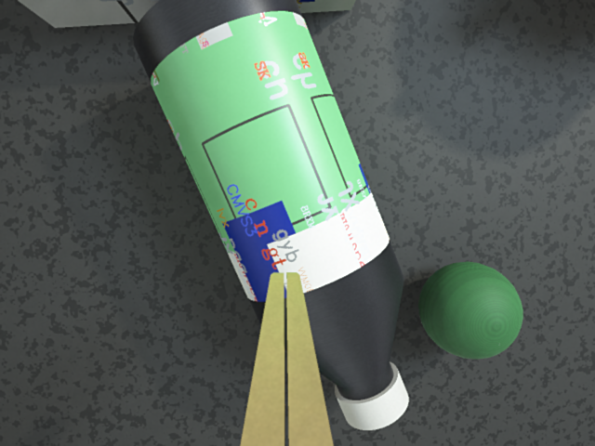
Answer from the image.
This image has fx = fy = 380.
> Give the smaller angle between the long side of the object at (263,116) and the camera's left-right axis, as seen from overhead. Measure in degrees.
67
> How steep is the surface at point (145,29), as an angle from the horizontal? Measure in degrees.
47
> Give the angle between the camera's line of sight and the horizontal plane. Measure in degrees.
82
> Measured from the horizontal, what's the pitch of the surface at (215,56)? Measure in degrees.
12
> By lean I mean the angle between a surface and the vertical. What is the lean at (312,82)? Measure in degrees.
45
